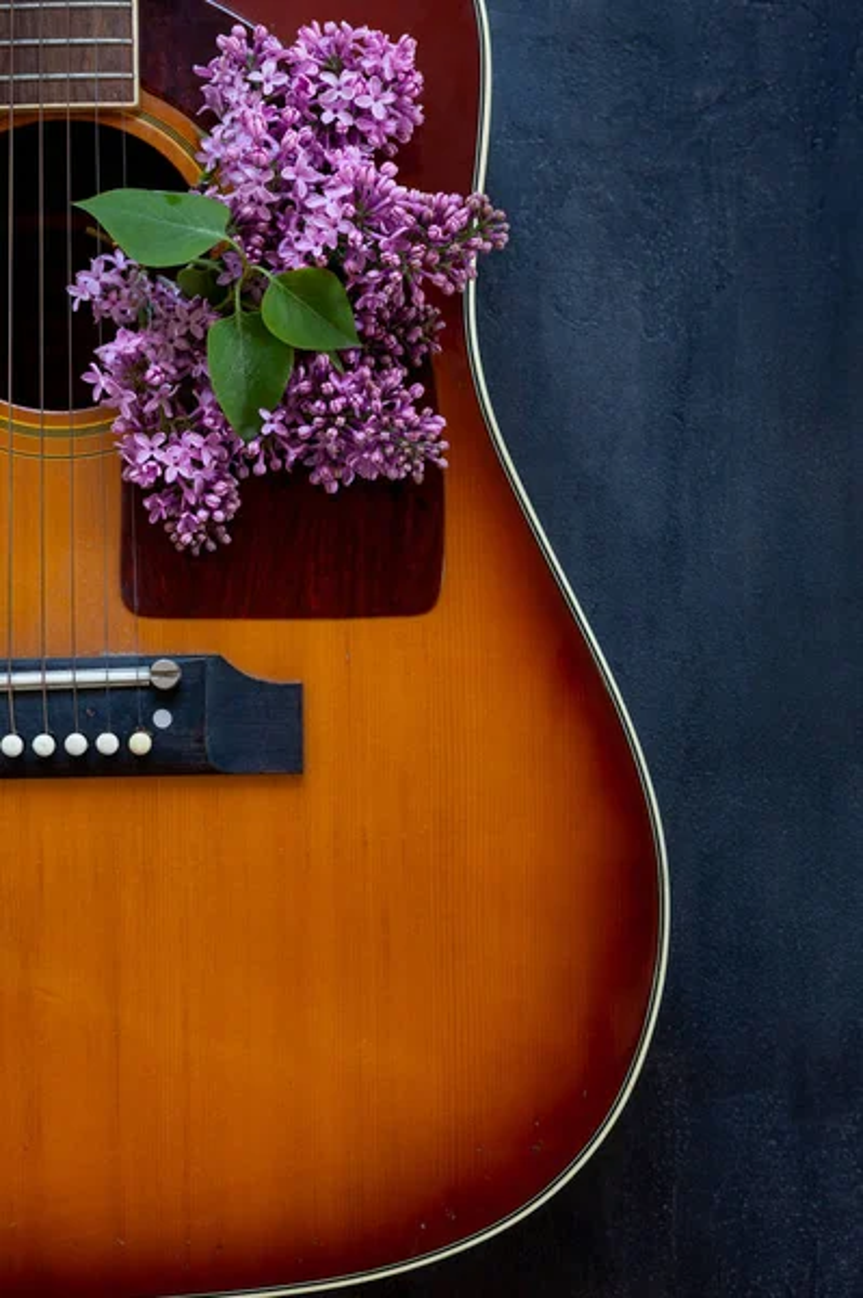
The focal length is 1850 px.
### I'm trying to figure out how much farther back pixel [831, 608] is than the green leaf at [158, 223]. Any idea in meters?
0.20 m

### Give me the range from the camera to the lilac flower cluster. [meters]
0.62 m

### Please tell me the depth of pixel [126, 654] as seen from the camera. [meters]
0.64 m

### From the camera, how far is pixel [487, 1002] in meters?
0.64 m

### How much is the distance from the green leaf at [158, 223] to the lilac flower cluster at [295, 219] in meters?
0.05 m

### How far is pixel [126, 654] away from pixel [831, 608] in meters?
0.32 m

### Estimate depth: pixel [208, 1058]. [meters]
0.63 m

### Judging from the image, how far is pixel [487, 1002] from pixel [208, 1058] in meters?
0.10 m

